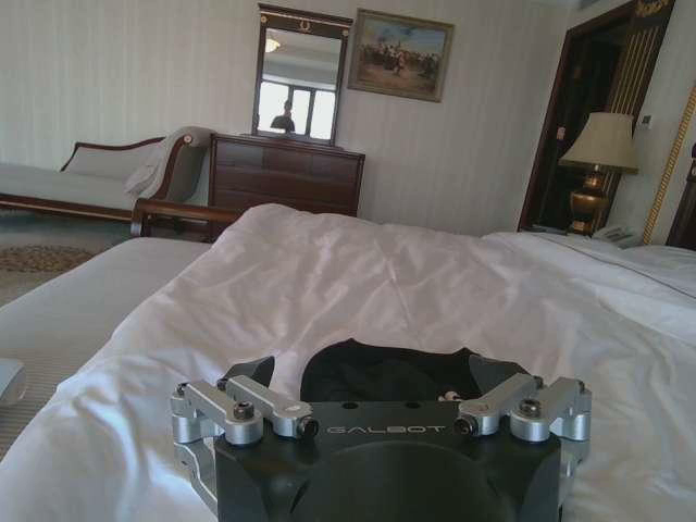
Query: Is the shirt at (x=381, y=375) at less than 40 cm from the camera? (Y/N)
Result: N.
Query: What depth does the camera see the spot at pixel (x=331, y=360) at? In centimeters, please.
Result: 58 cm.
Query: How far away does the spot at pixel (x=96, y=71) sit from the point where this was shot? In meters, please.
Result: Roughly 3.37 m.
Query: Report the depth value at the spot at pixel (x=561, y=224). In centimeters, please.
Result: Maybe 373 cm.
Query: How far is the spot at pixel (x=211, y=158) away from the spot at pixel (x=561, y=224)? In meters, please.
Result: ~2.96 m
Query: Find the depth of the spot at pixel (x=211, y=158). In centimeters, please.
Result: The spot at pixel (x=211, y=158) sits about 317 cm away.
